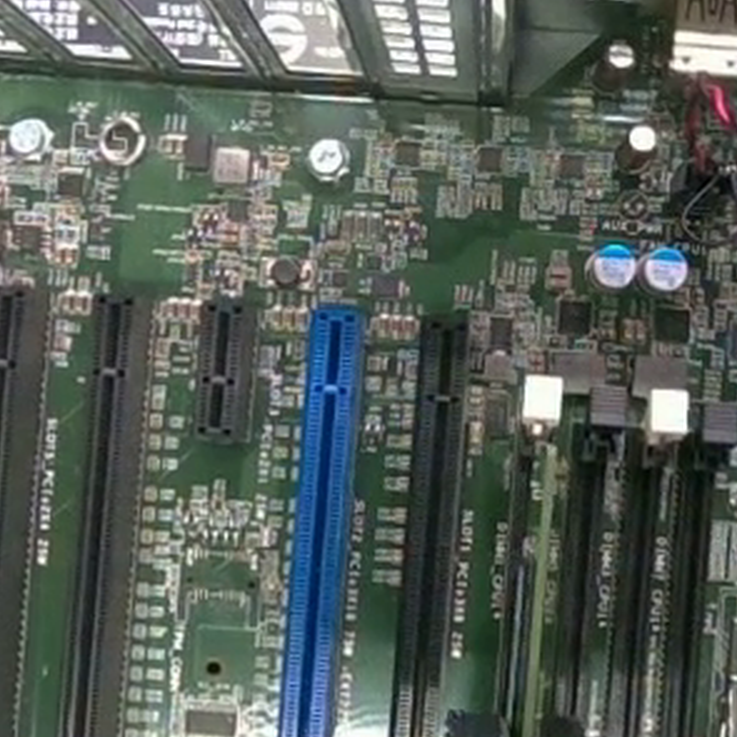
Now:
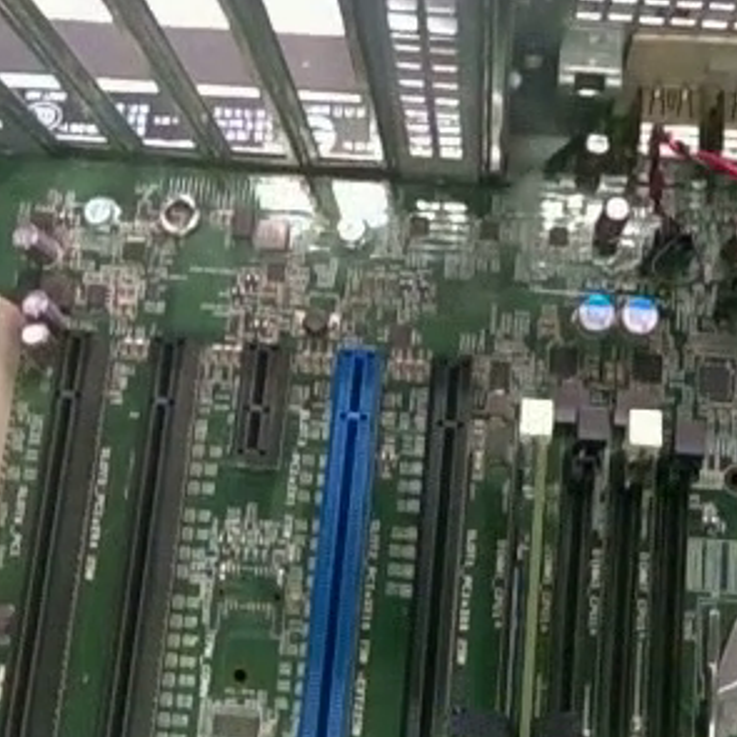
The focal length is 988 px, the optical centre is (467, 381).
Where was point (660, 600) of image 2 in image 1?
[679, 590]
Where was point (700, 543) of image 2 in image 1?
[726, 527]
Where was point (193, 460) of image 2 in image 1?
[151, 432]
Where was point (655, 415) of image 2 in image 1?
[681, 396]
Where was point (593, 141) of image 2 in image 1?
[615, 52]
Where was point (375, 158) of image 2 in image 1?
[353, 72]
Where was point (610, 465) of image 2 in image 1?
[627, 443]
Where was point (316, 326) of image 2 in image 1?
[286, 277]
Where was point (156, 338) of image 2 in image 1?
[100, 295]
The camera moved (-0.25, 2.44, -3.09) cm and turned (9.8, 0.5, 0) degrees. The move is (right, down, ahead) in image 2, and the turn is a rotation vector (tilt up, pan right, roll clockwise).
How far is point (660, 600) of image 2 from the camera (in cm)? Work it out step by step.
Same point in image 1: (679, 590)
Lens distortion: small
Corrected for the turn = (679, 590) rotated by (-9.8, -0.5, 0) degrees = (681, 774)
Disparity in y = 774 - 600 = 174 px
Pixels from centre = 774 - 381 = 393 px
Depth = (focal length * move down - pixels from centre * move ahead) / disparity = (988 * 2.44 - 393 * (-3.09)) / 174 = (2410.72 - (-1214.37)) / 174 = 3625.09 / 174 = 20.8 cm
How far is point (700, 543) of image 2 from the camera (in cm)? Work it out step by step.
Same point in image 1: (726, 527)
Lens distortion: small
Corrected for the turn = (726, 527) rotated by (-9.8, -0.5, 0) degrees = (727, 705)
Disparity in y = 705 - 543 = 162 px
Pixels from centre = 705 - 381 = 324 px
Depth = (focal length * move down - pixels from centre * move ahead) / disparity = (988 * 2.44 - 324 * (-3.09)) / 162 = (2410.72 - (-1001.16)) / 162 = 3411.88 / 162 = 21.1 cm
